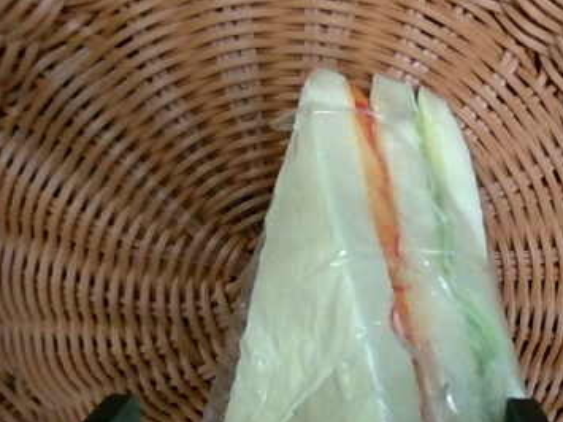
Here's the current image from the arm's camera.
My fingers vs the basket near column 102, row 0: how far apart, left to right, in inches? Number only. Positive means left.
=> 2.8
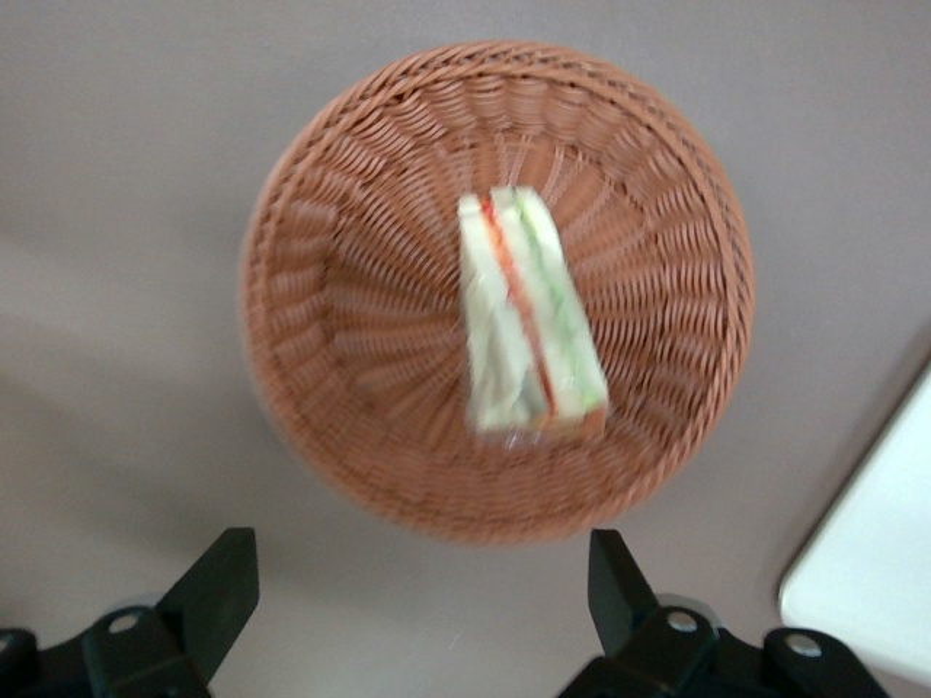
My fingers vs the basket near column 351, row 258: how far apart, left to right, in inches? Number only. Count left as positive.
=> 2.5
